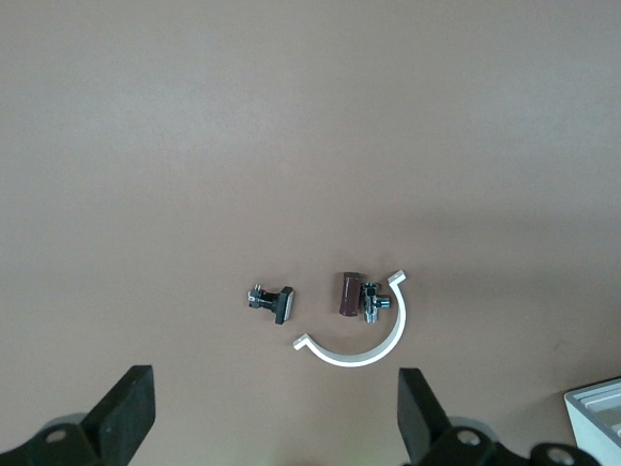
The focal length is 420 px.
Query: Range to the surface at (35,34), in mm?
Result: That's 576 millimetres.
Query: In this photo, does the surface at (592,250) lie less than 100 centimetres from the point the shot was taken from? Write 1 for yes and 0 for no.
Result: 1
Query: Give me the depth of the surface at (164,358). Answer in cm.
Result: Estimated at 65.8 centimetres.
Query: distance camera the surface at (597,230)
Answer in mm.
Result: Close to 609 millimetres.
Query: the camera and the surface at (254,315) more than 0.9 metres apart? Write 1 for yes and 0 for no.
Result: 0
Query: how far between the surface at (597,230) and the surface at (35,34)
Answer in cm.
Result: They're about 85.6 centimetres apart.
